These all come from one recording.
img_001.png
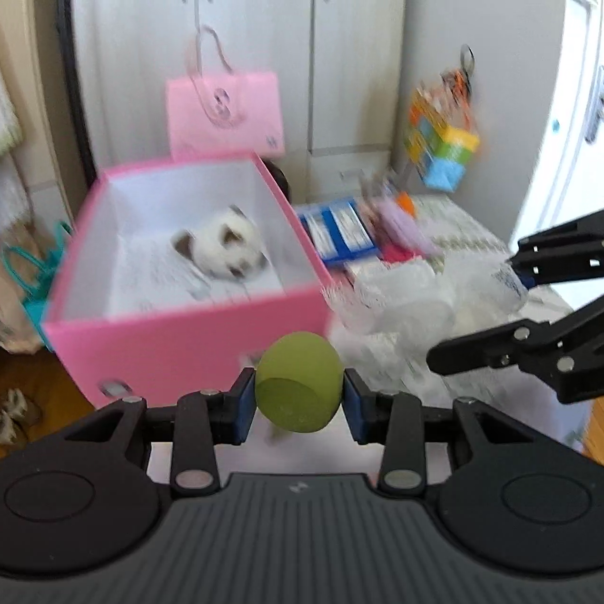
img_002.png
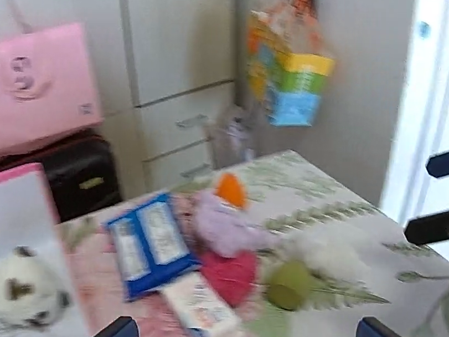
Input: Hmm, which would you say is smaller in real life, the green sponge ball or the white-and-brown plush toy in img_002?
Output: the green sponge ball
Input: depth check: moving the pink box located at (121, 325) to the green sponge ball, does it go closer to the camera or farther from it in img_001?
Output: closer
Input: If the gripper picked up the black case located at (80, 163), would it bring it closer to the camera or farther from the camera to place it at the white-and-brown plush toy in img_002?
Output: closer
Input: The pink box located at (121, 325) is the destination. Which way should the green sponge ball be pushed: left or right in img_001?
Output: left
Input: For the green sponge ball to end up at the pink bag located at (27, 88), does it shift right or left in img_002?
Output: left
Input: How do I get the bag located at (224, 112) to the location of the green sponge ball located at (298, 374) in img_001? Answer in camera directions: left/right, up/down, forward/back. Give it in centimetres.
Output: 19.5 centimeters right; 52.5 centimeters down; 73.8 centimeters back
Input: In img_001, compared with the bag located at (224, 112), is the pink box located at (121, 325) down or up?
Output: down
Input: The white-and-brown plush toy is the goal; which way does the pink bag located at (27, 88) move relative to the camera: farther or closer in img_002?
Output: closer
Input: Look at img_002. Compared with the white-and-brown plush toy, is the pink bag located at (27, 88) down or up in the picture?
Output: up
